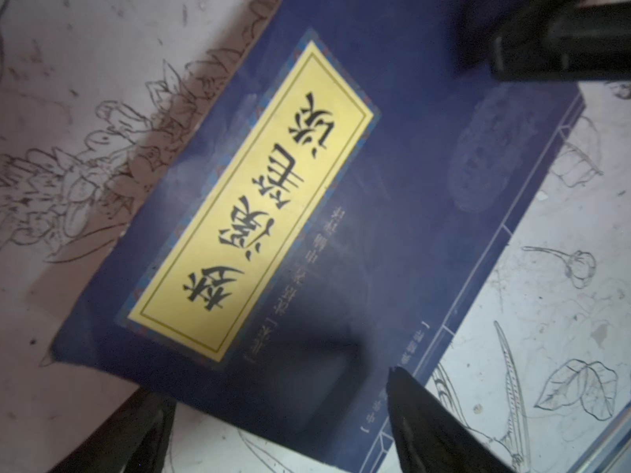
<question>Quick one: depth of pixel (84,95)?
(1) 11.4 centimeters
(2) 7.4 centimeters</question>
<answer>(2)</answer>
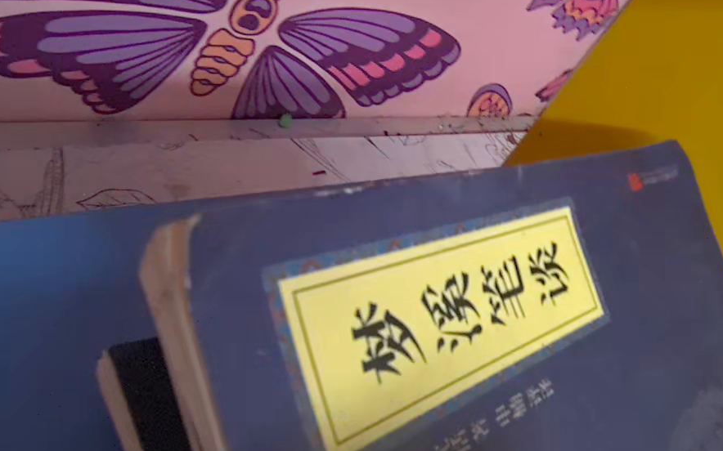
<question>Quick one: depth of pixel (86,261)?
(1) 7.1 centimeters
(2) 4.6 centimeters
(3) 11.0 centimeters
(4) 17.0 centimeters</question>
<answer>(4)</answer>
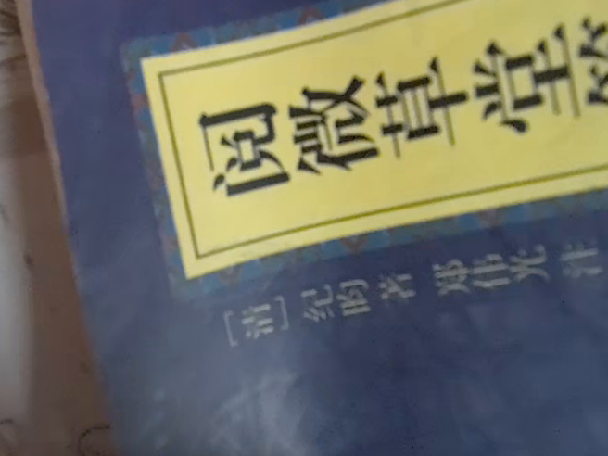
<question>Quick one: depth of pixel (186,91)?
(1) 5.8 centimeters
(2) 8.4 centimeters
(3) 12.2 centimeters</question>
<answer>(2)</answer>
